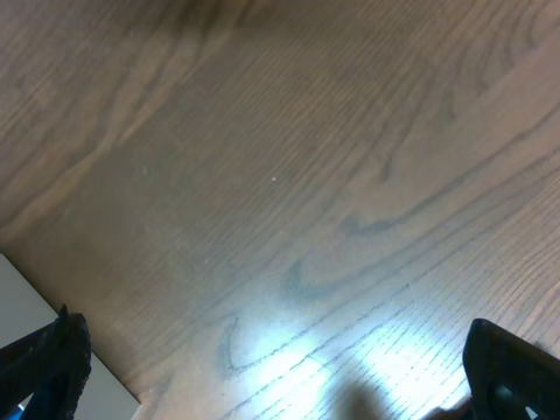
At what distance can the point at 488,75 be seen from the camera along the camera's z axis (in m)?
0.318

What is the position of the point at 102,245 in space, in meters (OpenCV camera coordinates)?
(-0.160, 0.032, 0.339)

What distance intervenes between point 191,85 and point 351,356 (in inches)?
10.98

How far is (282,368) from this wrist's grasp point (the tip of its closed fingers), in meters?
0.275

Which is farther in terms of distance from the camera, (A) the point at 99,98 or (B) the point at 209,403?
(B) the point at 209,403

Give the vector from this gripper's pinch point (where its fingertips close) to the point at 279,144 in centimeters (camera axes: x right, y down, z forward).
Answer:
(0.1, -9.1, 23.2)

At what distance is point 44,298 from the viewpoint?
34.5 centimetres

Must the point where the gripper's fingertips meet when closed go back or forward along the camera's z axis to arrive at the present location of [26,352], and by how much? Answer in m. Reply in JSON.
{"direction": "back", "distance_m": 0.023}

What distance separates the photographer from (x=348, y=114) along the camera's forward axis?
1.061 feet

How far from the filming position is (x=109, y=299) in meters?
0.344

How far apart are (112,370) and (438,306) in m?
0.305

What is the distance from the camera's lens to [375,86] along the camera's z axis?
1.052 ft

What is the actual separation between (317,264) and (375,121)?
13.3cm

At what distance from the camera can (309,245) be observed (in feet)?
1.099

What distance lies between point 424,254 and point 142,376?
0.280m

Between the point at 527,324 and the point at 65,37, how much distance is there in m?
0.479

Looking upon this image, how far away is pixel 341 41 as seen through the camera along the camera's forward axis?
318 millimetres

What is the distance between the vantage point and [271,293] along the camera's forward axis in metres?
0.340

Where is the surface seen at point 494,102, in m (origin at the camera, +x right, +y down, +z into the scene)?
(0.182, -0.092, 0.320)

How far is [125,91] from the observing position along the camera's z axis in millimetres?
325

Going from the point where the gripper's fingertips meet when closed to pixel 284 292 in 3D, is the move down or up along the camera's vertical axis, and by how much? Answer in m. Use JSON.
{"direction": "down", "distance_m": 0.039}

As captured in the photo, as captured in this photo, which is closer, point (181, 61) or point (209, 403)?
point (181, 61)

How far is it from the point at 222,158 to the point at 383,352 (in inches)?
8.92

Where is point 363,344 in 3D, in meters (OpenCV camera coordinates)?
(0.075, 0.122, 0.343)
